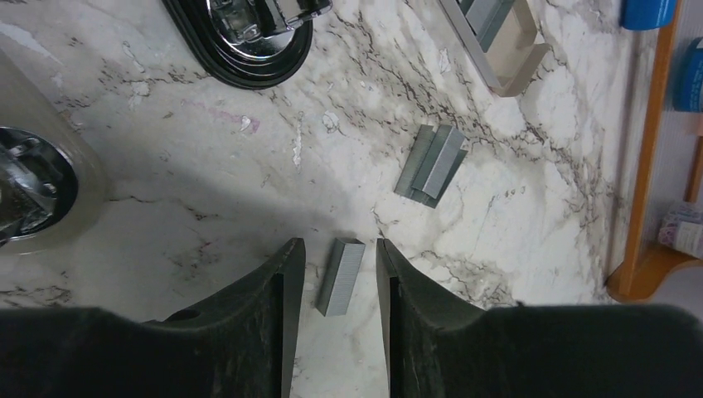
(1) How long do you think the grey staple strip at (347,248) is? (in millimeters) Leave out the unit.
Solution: 38
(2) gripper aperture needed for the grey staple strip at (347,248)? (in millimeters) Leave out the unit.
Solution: 14
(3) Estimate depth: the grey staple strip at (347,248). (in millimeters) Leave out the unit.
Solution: 161
